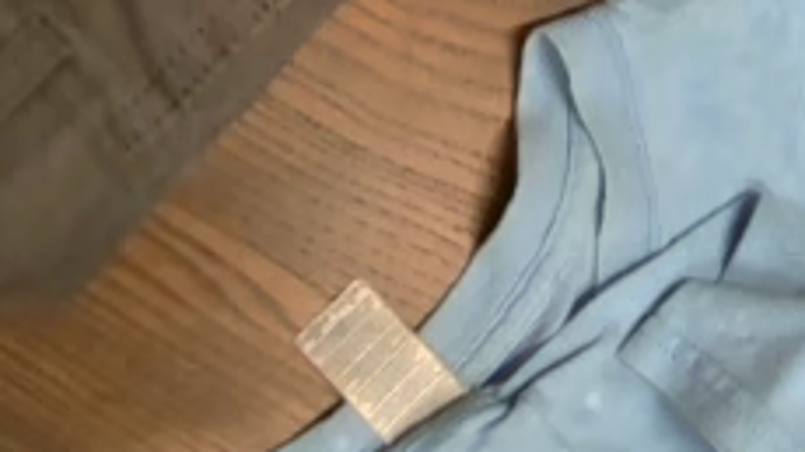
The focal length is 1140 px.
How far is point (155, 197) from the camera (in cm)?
24.0
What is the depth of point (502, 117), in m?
0.328
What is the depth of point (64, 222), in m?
0.227
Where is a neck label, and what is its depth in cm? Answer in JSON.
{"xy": [372, 355], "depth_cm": 32.0}
